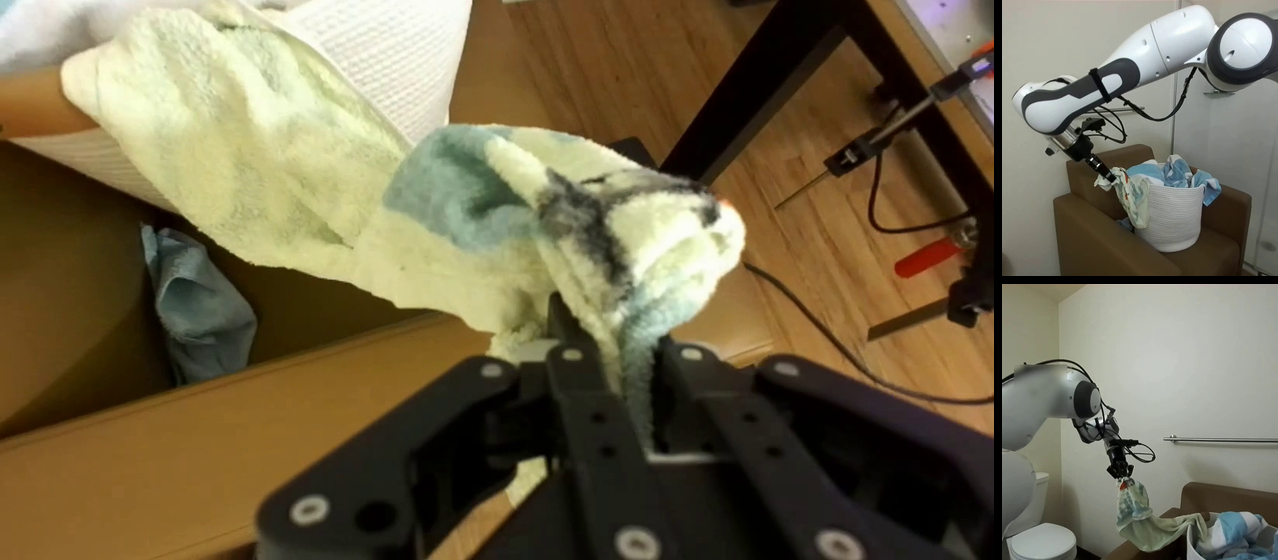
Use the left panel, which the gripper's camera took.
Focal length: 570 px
Of the crumpled blue cloth located at x=203, y=307 and point x=921, y=443, the camera is closer to point x=921, y=443.
Of point x=649, y=221 and point x=313, y=513, the camera is closer to point x=313, y=513.
In camera coordinates, point x=798, y=295 has a depth of 127 cm.
From where the picture was taken, point x=494, y=379 is about 12 cm away.
From the lens, point x=539, y=332 is about 16 cm away.
